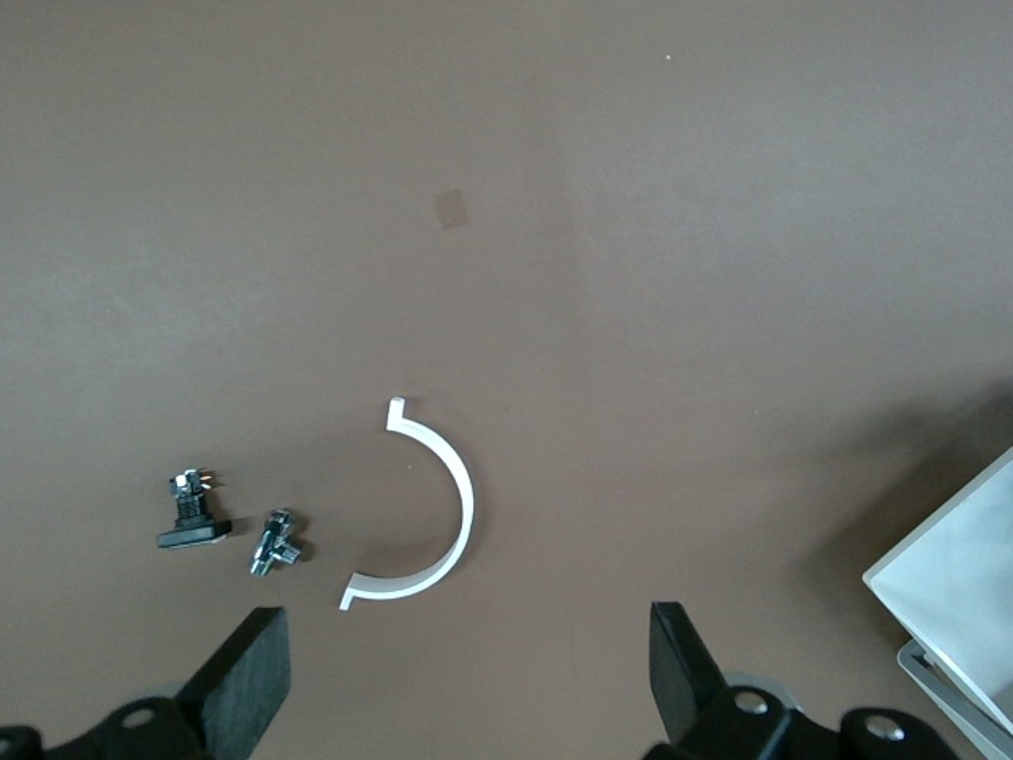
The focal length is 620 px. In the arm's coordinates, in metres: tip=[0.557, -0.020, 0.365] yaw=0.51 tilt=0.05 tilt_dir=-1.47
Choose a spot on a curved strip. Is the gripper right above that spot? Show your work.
Curved strip: at (364, 586)
Spot straight below the gripper: (508, 400)
Gap right in the image ≈ -0.132 m
Gap up in the image ≈ -0.164 m
Image right, in the arm's axes = (cos(yaw), sin(yaw)) = (cos(0.51), sin(0.51)) = (0.873, 0.488)
Image up, in the arm's axes = (-sin(yaw), cos(yaw)) = (-0.488, 0.873)
Move = gap right × image right + gap up × image up = -0.132 × (0.873, 0.488) + (-0.164) × (-0.488, 0.873) = (-0.035, -0.208) m
Target = tip + move = (0.557, -0.020) + (-0.035, -0.208) = (0.522, -0.228) m
Distance to move = √((-0.035)² + (-0.208)²) = 0.211 m
Lined up (within 0.02 m)? 0.211 ≥ 0.02, so no
